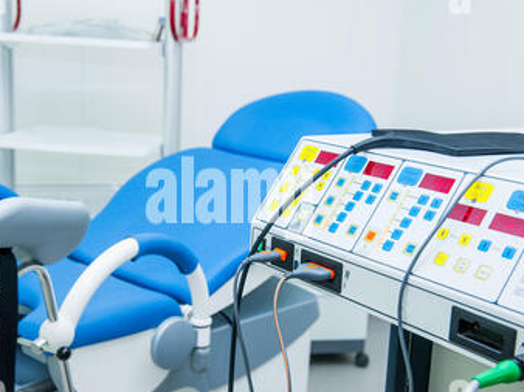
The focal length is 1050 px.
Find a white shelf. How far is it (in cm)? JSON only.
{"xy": [68, 41], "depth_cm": 277.1}
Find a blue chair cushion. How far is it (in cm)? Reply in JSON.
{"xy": [95, 318], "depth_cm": 200.6}
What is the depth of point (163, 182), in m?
2.586
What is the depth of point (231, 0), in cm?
332.0
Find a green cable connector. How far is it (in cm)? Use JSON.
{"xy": [499, 374], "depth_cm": 139.3}
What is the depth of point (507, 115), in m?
2.768
